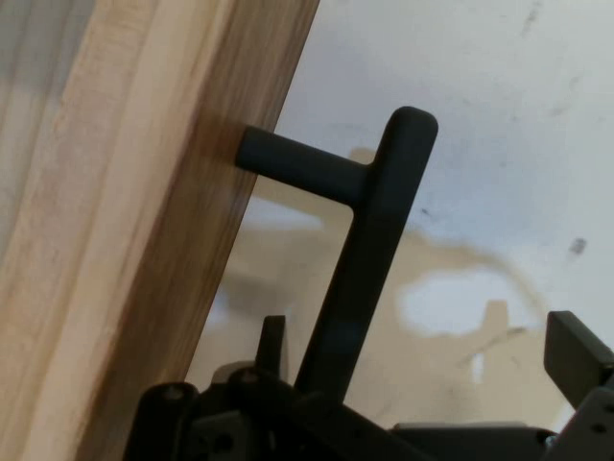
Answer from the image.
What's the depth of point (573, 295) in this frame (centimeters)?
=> Its depth is about 23.5 cm.
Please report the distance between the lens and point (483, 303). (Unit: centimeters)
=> It's 23.7 cm away.
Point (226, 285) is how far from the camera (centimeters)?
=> It's roughly 24.3 cm from the lens.
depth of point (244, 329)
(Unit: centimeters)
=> It's about 24.2 cm away.
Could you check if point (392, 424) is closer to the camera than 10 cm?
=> no
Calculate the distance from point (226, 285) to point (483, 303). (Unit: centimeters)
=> 10.5 cm
